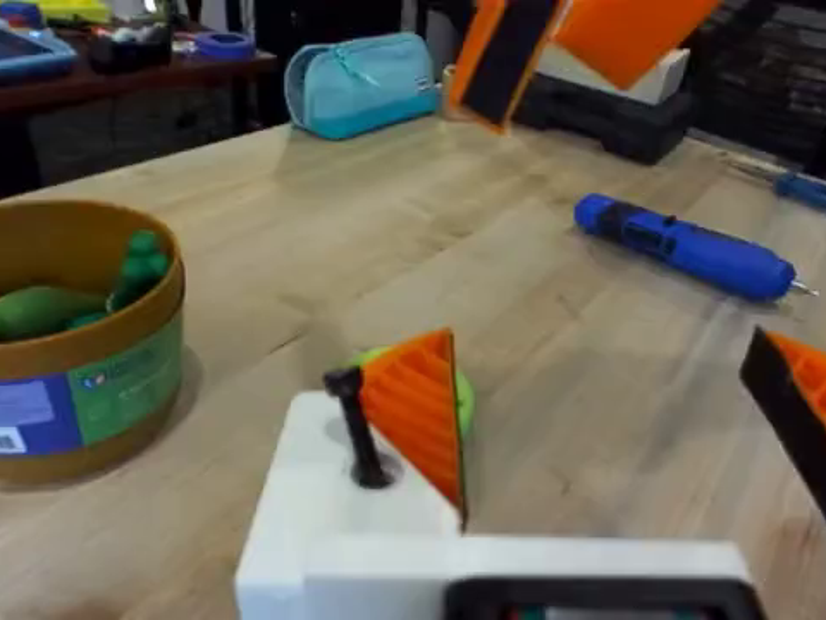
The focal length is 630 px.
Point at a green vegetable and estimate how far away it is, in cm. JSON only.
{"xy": [59, 309], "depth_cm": 34.2}
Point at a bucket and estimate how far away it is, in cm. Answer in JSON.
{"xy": [43, 372], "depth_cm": 27.1}
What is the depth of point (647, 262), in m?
0.60
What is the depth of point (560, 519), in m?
0.34
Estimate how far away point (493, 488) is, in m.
0.35
